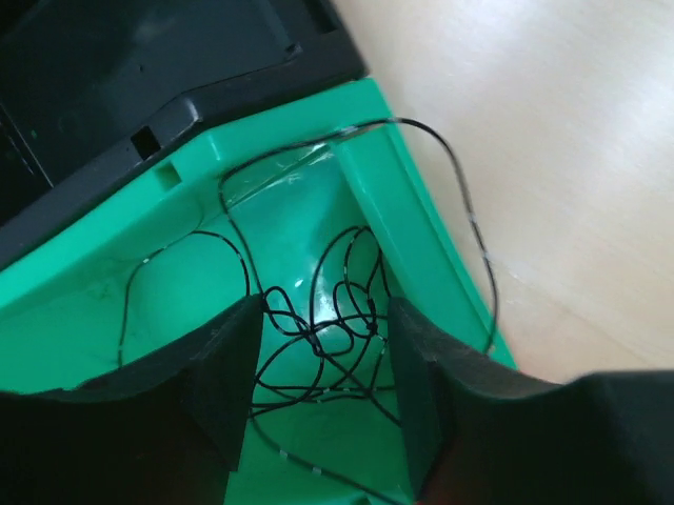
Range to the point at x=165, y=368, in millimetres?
83
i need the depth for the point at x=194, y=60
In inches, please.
6.9
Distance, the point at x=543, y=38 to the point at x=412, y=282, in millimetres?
101
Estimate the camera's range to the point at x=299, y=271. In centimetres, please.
18.9
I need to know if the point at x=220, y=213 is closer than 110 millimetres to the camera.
no
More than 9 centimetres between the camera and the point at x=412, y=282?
yes
